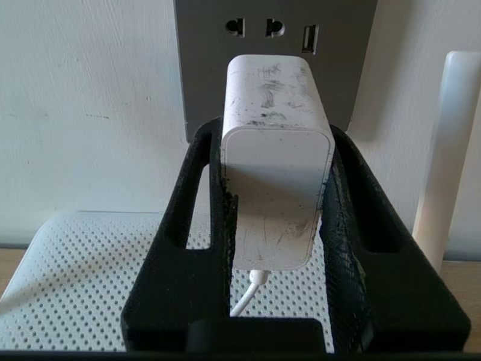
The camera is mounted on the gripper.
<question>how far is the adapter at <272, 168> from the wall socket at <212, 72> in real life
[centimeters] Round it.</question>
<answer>Around 11 cm</answer>
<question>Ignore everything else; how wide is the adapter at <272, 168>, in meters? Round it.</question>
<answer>Around 0.03 m</answer>
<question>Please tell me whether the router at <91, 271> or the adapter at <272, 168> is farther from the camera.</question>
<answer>The router</answer>
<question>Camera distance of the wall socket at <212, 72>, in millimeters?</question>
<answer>Around 197 mm</answer>
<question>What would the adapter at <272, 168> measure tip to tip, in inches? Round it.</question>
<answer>Around 3 in</answer>
